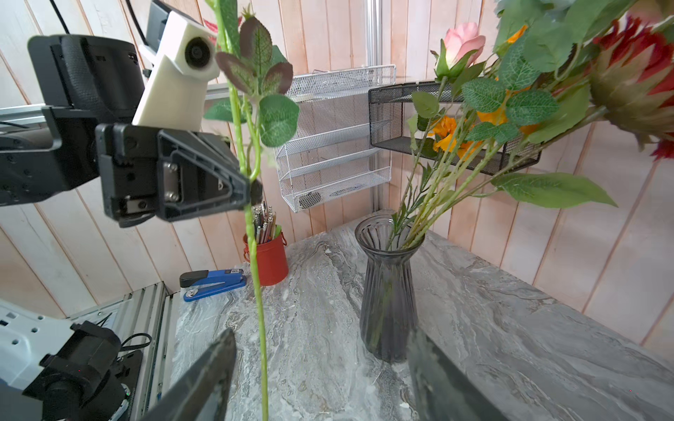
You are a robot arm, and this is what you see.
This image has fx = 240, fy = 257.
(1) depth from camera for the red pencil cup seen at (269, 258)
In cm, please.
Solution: 56.6 centimetres
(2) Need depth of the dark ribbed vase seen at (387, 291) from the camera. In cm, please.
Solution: 35.0 centimetres
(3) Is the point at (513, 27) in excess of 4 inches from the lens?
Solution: Yes
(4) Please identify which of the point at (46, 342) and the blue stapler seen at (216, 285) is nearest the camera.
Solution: The point at (46, 342)
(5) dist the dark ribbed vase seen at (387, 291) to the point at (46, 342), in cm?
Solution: 45.8 centimetres
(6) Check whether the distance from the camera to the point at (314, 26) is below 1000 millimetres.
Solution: Yes
